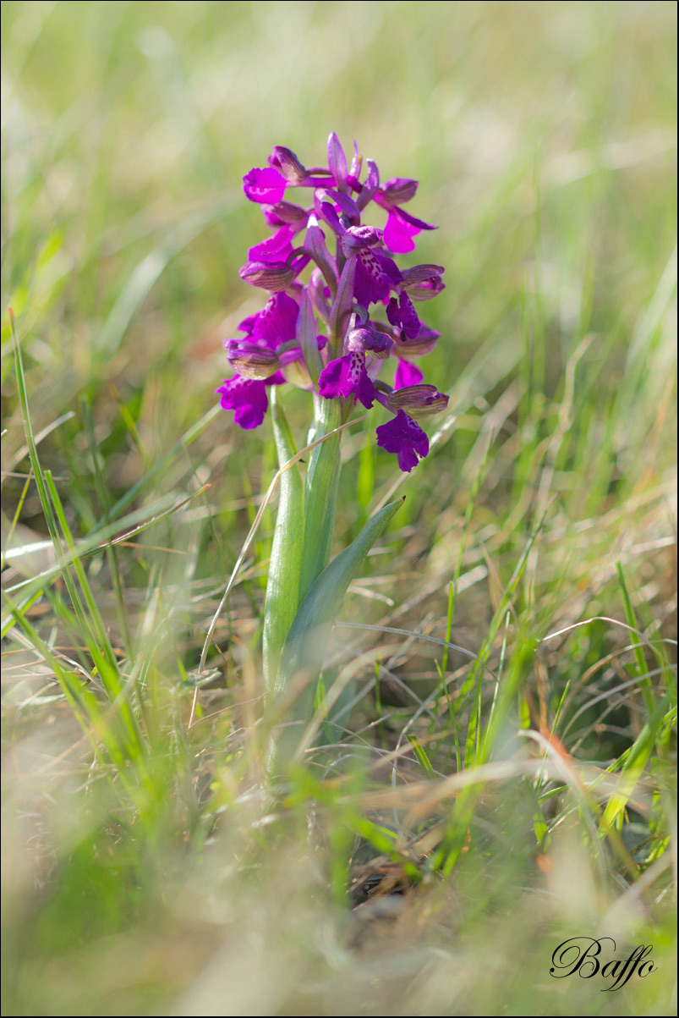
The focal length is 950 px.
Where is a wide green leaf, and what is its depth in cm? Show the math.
Position in the image: (318, 631)
Opposite edges: (277, 763), (389, 503)
Span in the image = √((389 − 277)² + (763 − 503)²) = 283 px
True span ≈ 5.4 cm
Distance from the camera = focal length × true span ÷ span in the image = 950 × 5.4 ÷ 283 = 18.1 cm
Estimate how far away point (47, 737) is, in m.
0.198
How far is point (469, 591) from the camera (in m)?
0.265
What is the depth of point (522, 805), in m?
0.179
